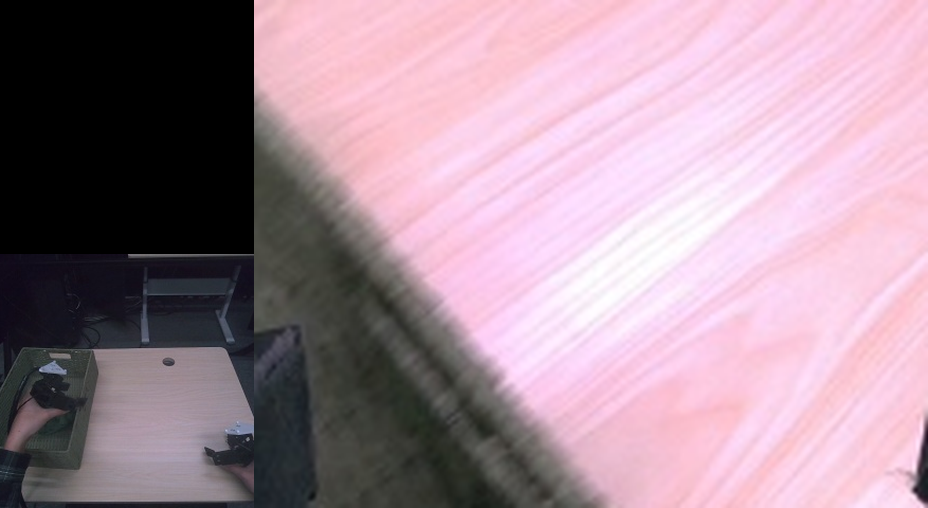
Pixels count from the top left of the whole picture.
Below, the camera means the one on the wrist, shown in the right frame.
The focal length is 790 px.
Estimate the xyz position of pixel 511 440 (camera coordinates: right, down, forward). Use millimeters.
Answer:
(-15, 34, 142)

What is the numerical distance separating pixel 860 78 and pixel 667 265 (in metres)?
0.139

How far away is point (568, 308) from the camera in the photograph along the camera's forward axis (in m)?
0.287

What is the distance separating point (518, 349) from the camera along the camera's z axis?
0.277m

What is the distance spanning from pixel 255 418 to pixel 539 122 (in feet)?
0.865

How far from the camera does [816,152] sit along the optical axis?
34.1 cm

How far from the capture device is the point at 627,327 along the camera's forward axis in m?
0.286

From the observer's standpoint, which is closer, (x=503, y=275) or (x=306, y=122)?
(x=503, y=275)

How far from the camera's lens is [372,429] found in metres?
0.252

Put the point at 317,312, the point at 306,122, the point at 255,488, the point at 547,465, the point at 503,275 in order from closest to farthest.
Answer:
the point at 255,488
the point at 547,465
the point at 317,312
the point at 503,275
the point at 306,122

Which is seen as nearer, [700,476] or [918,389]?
[700,476]

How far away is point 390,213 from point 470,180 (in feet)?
0.112

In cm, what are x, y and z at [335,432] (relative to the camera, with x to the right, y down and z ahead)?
(-8.4, 5.8, 25.1)

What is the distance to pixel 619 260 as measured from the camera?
0.301m

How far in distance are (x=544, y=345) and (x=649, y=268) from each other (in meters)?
0.052

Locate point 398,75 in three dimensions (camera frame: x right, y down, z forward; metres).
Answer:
(-0.083, -0.076, 0.340)

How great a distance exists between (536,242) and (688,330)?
6.6cm

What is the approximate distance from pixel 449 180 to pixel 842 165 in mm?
162

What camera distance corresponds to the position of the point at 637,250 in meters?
0.304

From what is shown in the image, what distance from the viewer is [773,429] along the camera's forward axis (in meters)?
0.271

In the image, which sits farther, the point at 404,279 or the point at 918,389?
the point at 918,389

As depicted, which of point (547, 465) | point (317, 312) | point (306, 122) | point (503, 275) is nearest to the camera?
point (547, 465)

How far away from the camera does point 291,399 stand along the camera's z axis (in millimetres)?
90
